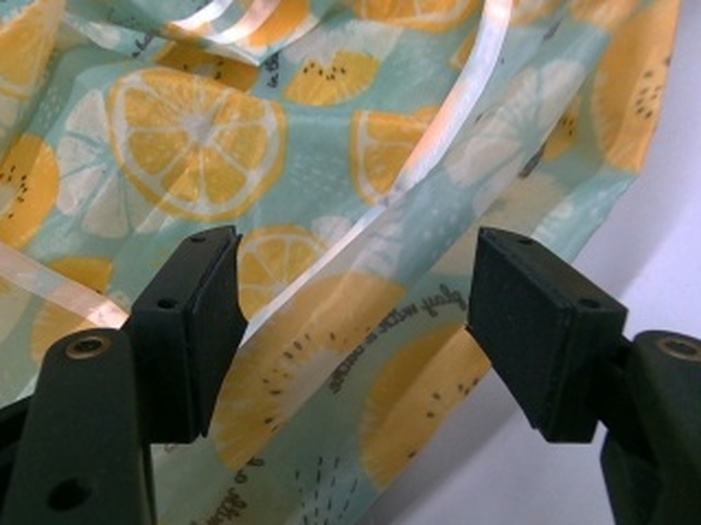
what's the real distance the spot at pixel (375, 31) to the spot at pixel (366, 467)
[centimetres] 13.1 centimetres
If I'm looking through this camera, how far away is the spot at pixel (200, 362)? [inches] 2.8 inches
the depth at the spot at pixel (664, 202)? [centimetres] 14.9 centimetres
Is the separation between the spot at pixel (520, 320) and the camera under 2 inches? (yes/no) no
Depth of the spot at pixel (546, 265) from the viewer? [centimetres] 8.4 centimetres
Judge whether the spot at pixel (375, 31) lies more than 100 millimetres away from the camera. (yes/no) yes
